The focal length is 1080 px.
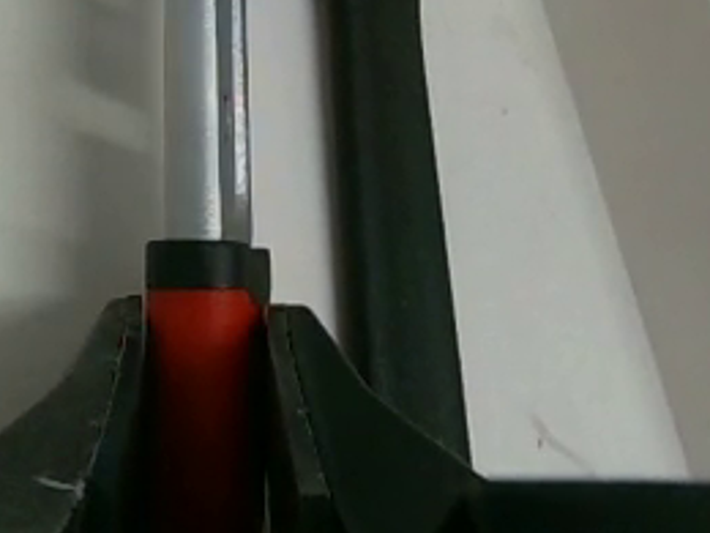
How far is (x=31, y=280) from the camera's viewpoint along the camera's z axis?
149 millimetres

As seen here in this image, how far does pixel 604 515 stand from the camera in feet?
0.119

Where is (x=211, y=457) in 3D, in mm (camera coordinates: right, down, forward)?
(-16, 21, 119)

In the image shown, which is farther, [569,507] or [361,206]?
[361,206]

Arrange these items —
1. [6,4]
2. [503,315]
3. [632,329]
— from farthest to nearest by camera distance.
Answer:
[632,329], [503,315], [6,4]

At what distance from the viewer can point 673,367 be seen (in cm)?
23.5

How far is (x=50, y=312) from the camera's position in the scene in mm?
150

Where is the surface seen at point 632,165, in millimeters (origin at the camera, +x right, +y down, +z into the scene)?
(57, -21, 229)

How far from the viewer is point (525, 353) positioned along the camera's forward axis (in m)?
0.213

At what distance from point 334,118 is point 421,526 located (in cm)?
11.5

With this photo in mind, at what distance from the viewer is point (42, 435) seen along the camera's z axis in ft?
0.313

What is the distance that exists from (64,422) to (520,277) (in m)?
0.130

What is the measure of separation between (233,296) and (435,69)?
9.7cm

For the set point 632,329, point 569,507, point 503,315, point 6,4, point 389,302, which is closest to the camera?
point 569,507

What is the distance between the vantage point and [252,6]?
0.584ft

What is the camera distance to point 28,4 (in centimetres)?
15.2

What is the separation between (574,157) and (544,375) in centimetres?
4.6

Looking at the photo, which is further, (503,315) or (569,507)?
(503,315)

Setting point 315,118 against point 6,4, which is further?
point 315,118

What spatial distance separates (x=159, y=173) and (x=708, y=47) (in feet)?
0.379

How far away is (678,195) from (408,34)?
7.5cm

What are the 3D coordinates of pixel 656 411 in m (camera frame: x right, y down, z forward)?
(0.061, 0.029, 0.233)

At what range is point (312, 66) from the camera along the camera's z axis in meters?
0.184
